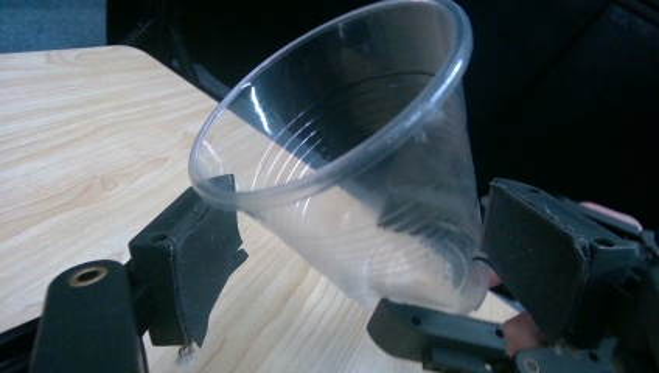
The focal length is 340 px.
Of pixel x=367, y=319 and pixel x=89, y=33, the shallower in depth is pixel x=367, y=319.
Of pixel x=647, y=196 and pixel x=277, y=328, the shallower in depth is pixel x=277, y=328.
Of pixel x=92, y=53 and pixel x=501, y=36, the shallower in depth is pixel x=92, y=53.
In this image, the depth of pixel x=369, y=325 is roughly 11.9cm.
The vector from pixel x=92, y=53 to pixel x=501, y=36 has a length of 78.6cm.
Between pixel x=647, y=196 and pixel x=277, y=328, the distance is 92.8cm.
